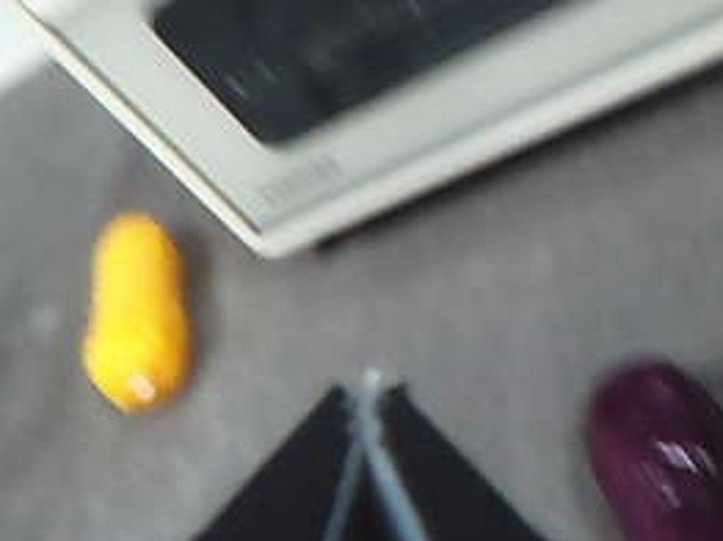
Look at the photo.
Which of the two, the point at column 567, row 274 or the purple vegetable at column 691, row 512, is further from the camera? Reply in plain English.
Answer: The point at column 567, row 274, by depth.
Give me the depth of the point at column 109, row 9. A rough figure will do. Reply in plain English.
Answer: I'd say 47 cm.
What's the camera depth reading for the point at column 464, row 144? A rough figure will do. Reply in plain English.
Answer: It's 51 cm away.
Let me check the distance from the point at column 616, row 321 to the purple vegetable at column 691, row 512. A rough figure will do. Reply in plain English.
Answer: Around 12 cm, point to point.
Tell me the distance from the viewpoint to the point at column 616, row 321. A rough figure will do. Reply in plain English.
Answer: Around 44 cm.
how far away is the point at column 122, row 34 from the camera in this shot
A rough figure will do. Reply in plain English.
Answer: Depth: 48 cm.
